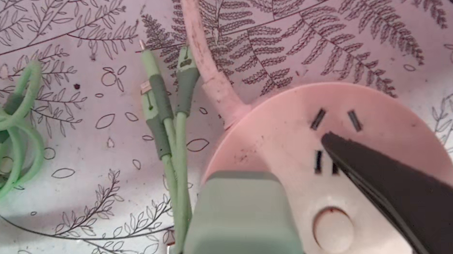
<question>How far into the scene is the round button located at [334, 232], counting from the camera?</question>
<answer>Approximately 0.103 metres.</answer>
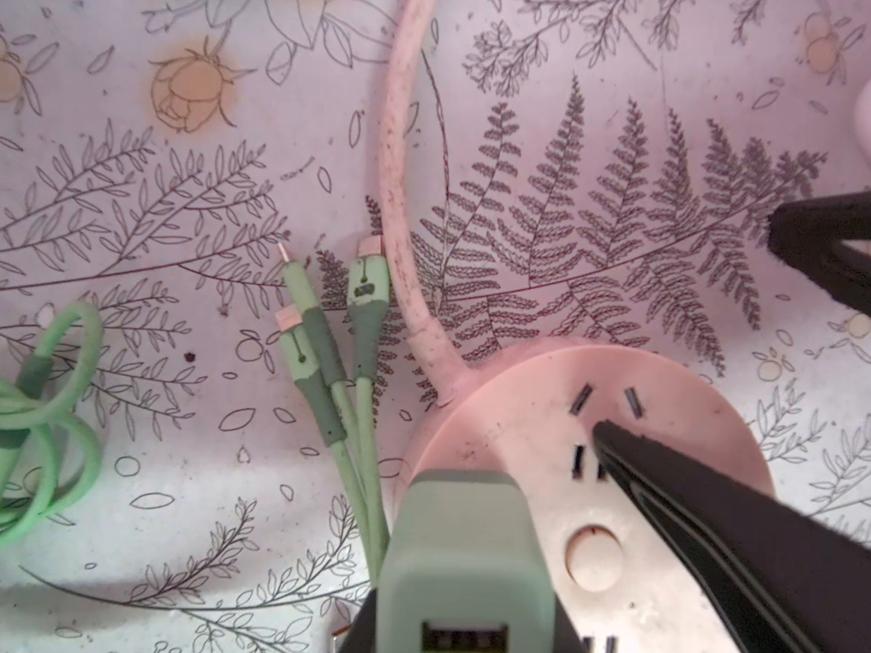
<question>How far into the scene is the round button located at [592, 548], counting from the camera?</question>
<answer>Approximately 0.110 metres.</answer>
